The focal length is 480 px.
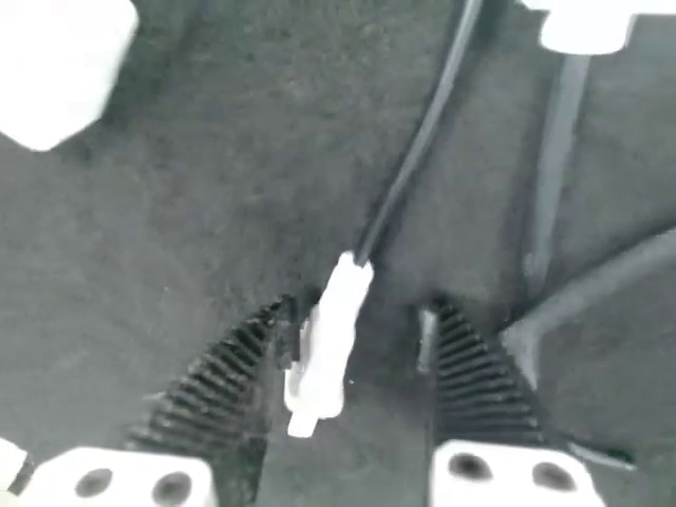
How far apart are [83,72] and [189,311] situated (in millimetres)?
66

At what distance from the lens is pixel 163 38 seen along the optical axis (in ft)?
0.321

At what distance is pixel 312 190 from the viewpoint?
112 mm

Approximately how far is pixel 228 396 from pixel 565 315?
0.085 m

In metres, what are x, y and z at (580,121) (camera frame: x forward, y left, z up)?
(0.098, -0.050, 0.025)

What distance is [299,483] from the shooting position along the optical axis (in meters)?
0.173

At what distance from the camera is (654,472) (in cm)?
15.1

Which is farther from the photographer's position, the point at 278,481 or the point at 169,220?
the point at 278,481

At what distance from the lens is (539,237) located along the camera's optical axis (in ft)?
0.367

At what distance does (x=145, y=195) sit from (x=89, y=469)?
2.51 inches

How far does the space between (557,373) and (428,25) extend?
0.321ft

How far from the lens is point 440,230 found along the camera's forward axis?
0.114m

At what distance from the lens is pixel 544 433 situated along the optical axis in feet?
0.272

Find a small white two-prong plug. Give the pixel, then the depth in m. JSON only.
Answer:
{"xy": [322, 354], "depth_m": 0.123}

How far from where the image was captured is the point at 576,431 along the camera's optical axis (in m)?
0.144

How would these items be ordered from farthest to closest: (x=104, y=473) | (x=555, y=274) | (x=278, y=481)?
1. (x=278, y=481)
2. (x=555, y=274)
3. (x=104, y=473)

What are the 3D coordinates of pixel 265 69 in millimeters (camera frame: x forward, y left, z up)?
(99, 14, 36)

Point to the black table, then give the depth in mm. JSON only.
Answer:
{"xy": [190, 190], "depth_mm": 115}

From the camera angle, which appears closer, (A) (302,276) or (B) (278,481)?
(A) (302,276)
